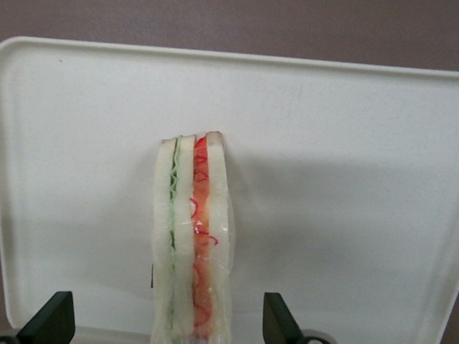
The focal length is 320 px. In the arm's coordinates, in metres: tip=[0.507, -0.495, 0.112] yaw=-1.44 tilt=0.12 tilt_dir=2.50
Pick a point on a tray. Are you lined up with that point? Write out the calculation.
Tray: pixel (343, 156)
Where the gripper would land: (176, 277)
Offset right in the image ≈ 0.115 m
Offset up in the image ≈ 0.057 m
Image right, in the arm's axes = (cos(yaw), sin(yaw)) = (cos(-1.44), sin(-1.44)) = (0.130, -0.991)
Image up, in the arm's axes = (-sin(yaw), cos(yaw)) = (0.991, 0.130)
Move = offset right × image right + offset up × image up = 0.115 × (0.130, -0.991) + 0.057 × (0.991, 0.130) = (0.071, -0.107) m
Goal = tip + move = (0.507, -0.495) + (0.071, -0.107) = (0.578, -0.602) m
Distance to move = √(0.071² + (-0.107)²) = 0.128 m
Lined up (within 0.02 m)? 0.128 ≥ 0.02, so no
